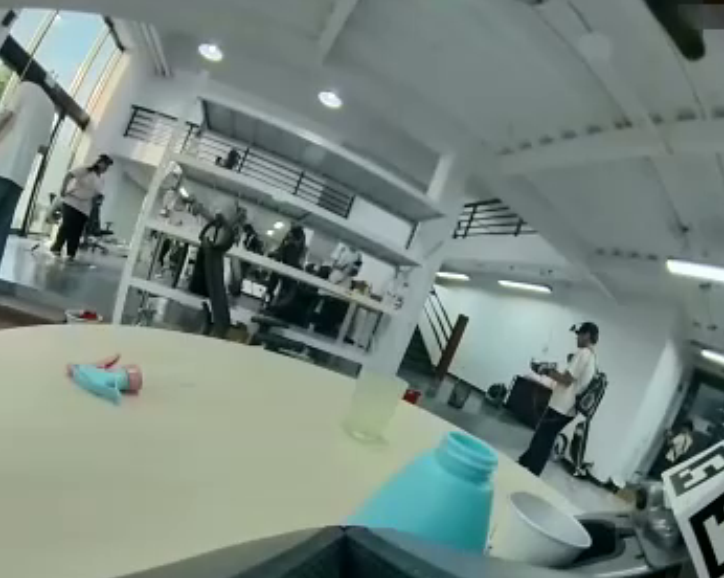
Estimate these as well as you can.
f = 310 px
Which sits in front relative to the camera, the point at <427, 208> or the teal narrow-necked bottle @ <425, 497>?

the teal narrow-necked bottle @ <425, 497>

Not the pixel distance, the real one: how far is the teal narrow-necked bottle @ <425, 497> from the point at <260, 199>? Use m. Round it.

2.34 m

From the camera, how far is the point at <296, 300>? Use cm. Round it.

289 cm

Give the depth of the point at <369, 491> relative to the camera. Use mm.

290 mm

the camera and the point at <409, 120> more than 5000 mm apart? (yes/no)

no

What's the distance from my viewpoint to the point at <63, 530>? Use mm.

102 mm

